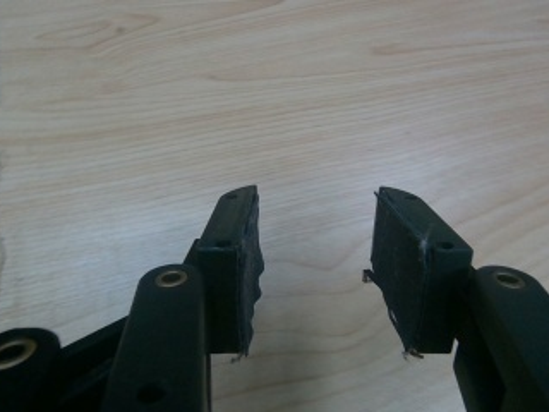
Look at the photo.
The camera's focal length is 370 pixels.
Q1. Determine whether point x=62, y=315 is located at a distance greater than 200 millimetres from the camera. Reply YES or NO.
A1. NO.

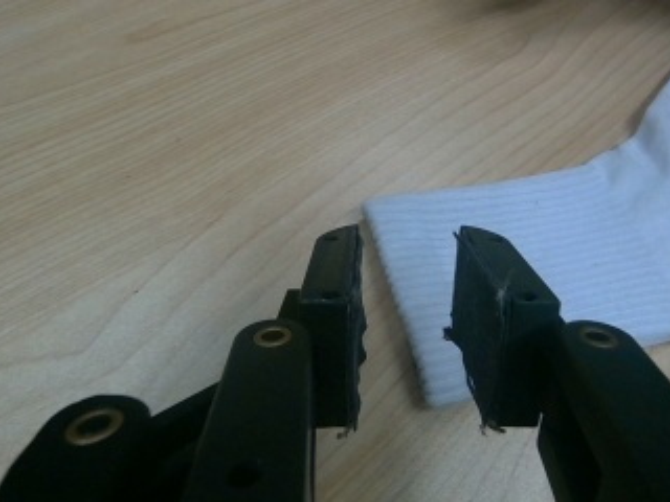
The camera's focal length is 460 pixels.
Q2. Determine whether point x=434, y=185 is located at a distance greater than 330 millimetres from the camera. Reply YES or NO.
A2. NO.

